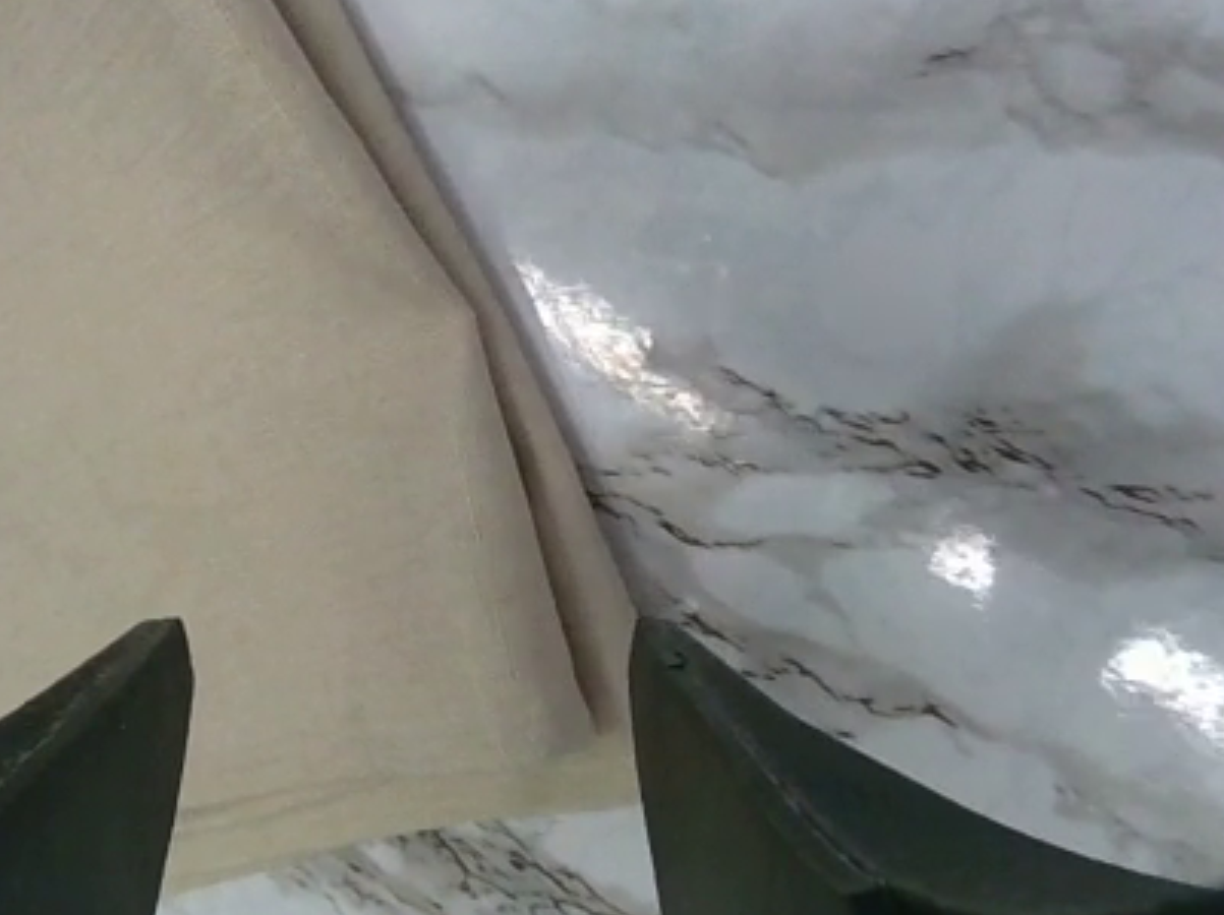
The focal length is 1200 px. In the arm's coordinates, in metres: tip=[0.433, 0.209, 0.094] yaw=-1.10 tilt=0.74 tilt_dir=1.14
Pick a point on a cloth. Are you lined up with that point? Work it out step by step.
Cloth: pixel (1, 196)
Where the gripper would land if lowered straight down: (624, 489)
Offset right in the image ~ -0.144 m
Offset up in the image ~ 0.048 m
Image right, in the arm's axes = (cos(yaw), sin(yaw)) = (cos(-1.10), sin(-1.10)) = (0.454, -0.891)
Image up, in the arm's axes = (-sin(yaw), cos(yaw)) = (0.891, 0.454)
Move = offset right * image right + offset up * image up = -0.144 * (0.454, -0.891) + 0.048 * (0.891, 0.454) = (-0.023, 0.150) m
New position = tip + move = (0.433, 0.209) + (-0.023, 0.150) = (0.410, 0.359) m
Length of the move = sqrt((-0.023)**2 + 0.150**2) = 0.152 m
Lined up (within 0.02 m)? 0.152 >= 0.02, so no
